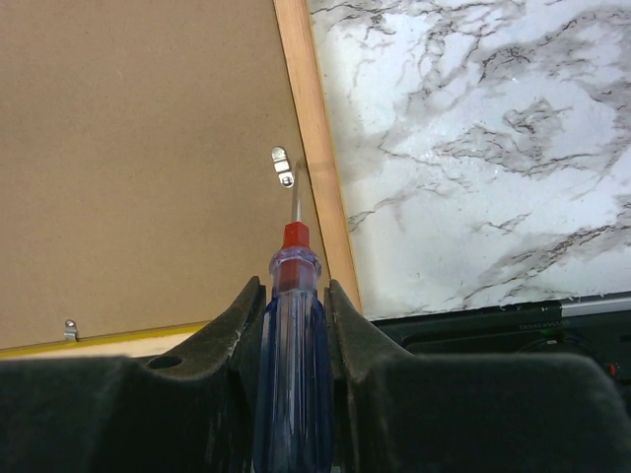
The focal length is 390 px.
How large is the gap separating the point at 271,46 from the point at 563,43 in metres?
0.151

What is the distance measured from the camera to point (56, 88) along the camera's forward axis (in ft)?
0.693

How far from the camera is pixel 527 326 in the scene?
27.0 cm

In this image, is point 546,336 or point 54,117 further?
point 546,336

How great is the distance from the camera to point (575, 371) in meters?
0.033

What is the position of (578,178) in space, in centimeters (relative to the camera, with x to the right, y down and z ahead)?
(15.3, -3.6, 22.6)

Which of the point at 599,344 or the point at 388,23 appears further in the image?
the point at 599,344

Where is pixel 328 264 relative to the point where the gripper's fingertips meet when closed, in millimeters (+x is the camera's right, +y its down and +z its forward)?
(12, -4, 91)

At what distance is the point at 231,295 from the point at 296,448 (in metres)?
0.178

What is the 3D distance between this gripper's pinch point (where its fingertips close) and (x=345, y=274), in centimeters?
9.4

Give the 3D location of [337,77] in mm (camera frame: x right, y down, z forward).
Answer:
(10, -88, 210)

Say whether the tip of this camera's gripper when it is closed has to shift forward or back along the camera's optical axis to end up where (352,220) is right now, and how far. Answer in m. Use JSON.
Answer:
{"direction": "forward", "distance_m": 0.094}

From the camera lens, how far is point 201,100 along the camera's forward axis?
21.1 cm

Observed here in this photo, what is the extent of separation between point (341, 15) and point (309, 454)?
7.81 inches

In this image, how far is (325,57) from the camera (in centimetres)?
20.6

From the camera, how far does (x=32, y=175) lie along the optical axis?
0.232m

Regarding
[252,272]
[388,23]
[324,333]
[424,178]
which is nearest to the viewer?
[324,333]

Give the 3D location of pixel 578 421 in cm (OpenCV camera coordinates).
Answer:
(2.1, 1.5, 3.1)

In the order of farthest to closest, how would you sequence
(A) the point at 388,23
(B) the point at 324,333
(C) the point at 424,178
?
(C) the point at 424,178 > (A) the point at 388,23 > (B) the point at 324,333

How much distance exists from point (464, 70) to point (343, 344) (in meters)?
0.181

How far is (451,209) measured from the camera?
237 millimetres

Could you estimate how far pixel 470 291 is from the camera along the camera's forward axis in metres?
0.261

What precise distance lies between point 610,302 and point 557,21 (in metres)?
0.183

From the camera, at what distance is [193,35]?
0.198m

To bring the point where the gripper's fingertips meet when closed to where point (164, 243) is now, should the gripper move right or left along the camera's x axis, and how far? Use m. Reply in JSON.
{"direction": "left", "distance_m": 0.093}

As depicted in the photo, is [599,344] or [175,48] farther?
[599,344]
